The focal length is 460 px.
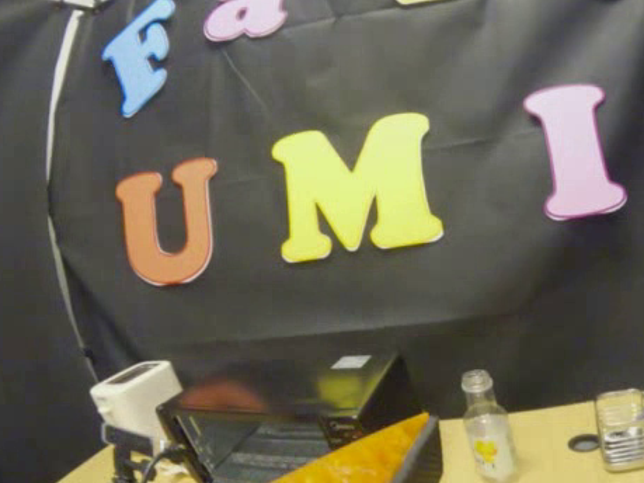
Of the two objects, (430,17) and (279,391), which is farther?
(430,17)

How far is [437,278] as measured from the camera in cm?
87.2

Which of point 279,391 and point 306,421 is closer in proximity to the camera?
point 306,421

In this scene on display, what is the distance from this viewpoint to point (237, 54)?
103.3cm

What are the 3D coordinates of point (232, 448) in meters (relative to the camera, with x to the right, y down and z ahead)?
(-0.197, 0.383, 0.711)

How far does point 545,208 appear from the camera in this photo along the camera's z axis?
778 millimetres

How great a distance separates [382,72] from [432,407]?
81.1 cm

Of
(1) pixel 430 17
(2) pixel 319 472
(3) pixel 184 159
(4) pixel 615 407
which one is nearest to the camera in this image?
(2) pixel 319 472

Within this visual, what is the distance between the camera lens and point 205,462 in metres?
0.63

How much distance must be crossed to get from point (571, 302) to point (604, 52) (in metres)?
0.60

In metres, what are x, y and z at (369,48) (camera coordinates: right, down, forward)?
(0.065, -0.471, 0.920)

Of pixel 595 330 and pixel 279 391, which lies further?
pixel 595 330

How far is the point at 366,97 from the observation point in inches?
36.40

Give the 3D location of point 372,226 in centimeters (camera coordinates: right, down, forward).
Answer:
(10.3, -3.3, 92.3)

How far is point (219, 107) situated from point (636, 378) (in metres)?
1.17

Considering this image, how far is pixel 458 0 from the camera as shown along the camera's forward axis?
84.6cm

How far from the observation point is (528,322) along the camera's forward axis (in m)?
0.81

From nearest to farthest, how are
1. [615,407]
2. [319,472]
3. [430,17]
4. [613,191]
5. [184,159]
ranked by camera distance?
[319,472] < [615,407] < [613,191] < [430,17] < [184,159]

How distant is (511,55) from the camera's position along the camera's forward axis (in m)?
0.80

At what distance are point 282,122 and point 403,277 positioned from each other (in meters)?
0.47

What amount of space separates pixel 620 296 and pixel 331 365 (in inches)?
22.59

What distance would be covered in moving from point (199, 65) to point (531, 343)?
107.7 cm

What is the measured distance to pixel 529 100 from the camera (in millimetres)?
782
